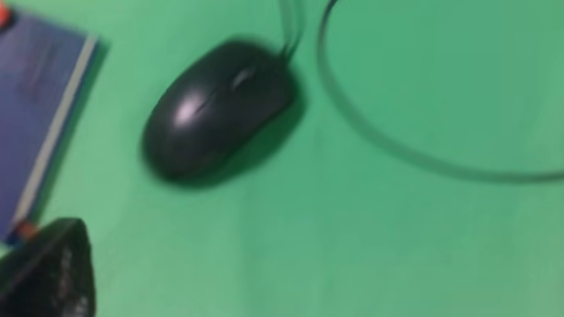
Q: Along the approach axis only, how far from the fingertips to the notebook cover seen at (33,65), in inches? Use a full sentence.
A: Along the tool axis, the notebook cover seen at (33,65) sits beyond the tool tip by 11.8 inches.
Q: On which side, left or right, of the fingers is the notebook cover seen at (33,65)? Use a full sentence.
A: Relative to my fingers, the notebook cover seen at (33,65) is on my left.
